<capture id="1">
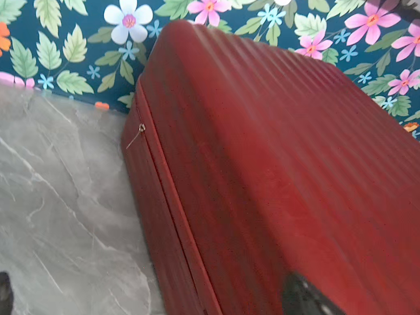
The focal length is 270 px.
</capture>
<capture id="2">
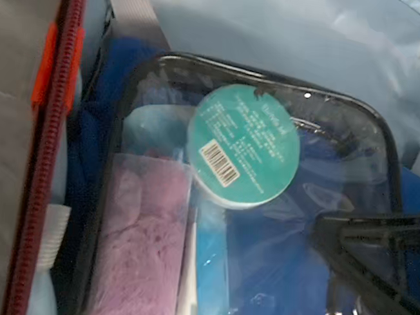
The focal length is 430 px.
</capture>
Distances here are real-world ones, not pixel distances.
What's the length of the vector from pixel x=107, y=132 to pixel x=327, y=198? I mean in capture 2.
Approximately 11.1 cm.
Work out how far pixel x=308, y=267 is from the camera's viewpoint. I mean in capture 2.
Approximately 20.1 cm.
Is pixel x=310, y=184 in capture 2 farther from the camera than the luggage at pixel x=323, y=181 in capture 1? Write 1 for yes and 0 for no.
0
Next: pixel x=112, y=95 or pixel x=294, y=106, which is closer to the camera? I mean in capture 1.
Pixel x=294, y=106.
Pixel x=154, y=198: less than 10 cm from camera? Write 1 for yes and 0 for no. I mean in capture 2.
0
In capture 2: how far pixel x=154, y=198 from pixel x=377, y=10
Approximately 31.7 cm.
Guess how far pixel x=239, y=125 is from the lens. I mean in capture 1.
Approximately 27.1 cm.
